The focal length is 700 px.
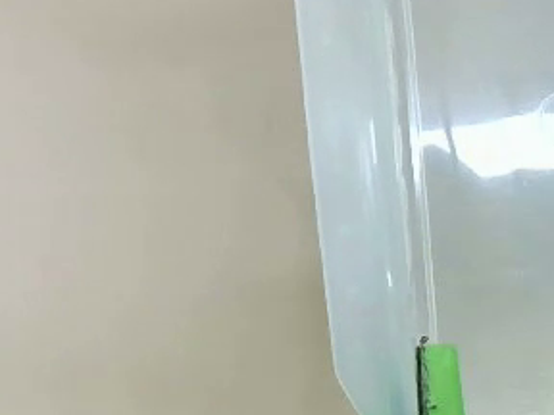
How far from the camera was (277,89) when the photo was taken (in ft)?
0.728

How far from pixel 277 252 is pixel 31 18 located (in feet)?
0.410

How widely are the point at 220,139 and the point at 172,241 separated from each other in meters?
0.040

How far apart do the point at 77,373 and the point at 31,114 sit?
0.331 ft

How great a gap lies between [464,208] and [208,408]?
0.120 metres

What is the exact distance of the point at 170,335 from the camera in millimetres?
251

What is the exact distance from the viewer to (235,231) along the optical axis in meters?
0.236

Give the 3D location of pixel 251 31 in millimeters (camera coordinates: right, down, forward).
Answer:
(-9, -57, 221)

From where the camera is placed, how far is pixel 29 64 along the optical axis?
0.245 meters

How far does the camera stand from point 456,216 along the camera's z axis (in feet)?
0.683

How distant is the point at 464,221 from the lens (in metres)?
0.208

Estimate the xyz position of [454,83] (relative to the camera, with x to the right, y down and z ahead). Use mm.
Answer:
(53, -37, 201)

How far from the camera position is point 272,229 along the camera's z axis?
0.232 meters

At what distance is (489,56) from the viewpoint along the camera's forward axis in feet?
0.650

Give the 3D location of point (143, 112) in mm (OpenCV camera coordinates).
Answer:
(-47, -32, 237)

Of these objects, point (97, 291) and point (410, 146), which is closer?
point (410, 146)

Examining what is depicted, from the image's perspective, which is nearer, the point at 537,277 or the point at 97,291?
the point at 537,277

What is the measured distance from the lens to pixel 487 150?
0.203 m

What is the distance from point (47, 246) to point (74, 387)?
0.057 m

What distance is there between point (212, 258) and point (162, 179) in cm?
3.2
